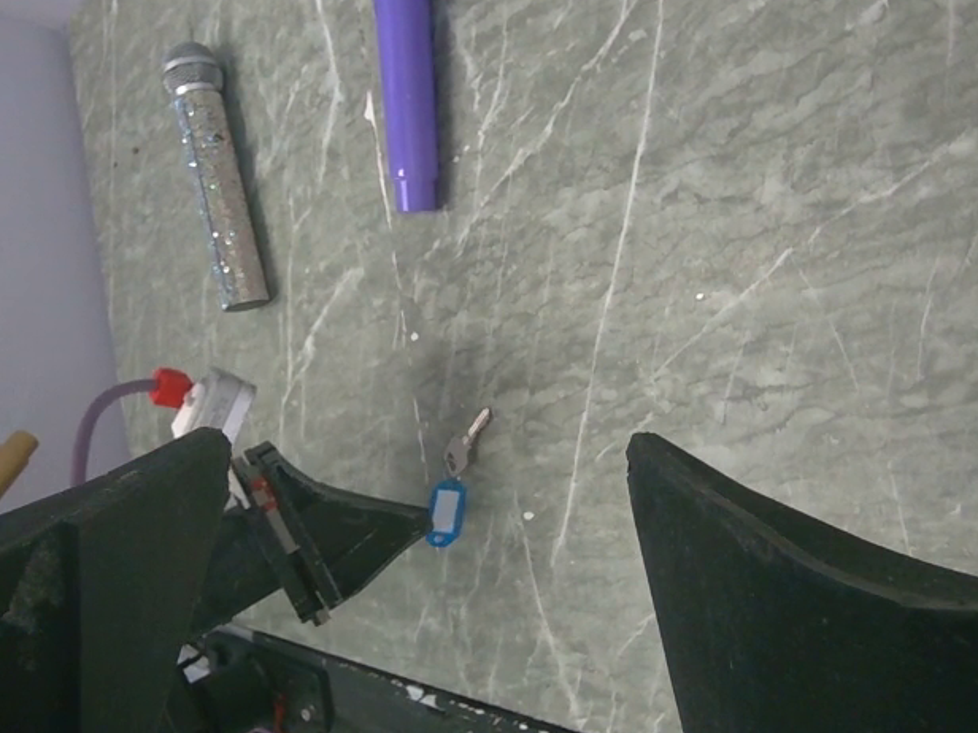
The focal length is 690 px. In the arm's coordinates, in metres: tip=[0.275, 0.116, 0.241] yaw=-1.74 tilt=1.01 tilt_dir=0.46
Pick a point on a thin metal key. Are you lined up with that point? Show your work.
Thin metal key: pixel (459, 452)
Going straight down, the gripper lands at: (787, 350)
Gap right in the image: about -0.201 m
Gap up in the image: about -0.083 m
Image right, in the arm's axes = (cos(yaw), sin(yaw)) = (cos(-1.74), sin(-1.74)) = (-0.168, -0.986)
Image up, in the arm's axes = (-sin(yaw), cos(yaw)) = (0.986, -0.168)
Move = gap right * image right + gap up * image up = -0.201 * (-0.168, -0.986) + (-0.083) * (0.986, -0.168) = (-0.048, 0.212) m
Goal = tip + move = (0.275, 0.116) + (-0.048, 0.212) = (0.227, 0.328) m
Distance to move = sqrt((-0.048)^2 + 0.212^2) = 0.217 m
Lined up (within 0.02 m)? 0.217 >= 0.02, so no
